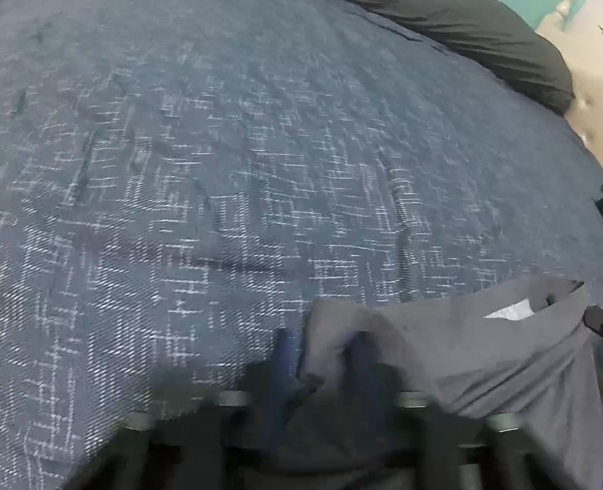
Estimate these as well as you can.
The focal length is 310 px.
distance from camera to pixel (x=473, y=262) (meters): 0.194
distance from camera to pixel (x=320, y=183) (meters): 0.178
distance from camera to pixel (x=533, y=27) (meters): 0.809
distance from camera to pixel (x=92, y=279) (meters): 0.108
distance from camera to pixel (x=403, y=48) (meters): 0.481
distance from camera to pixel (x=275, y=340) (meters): 0.124
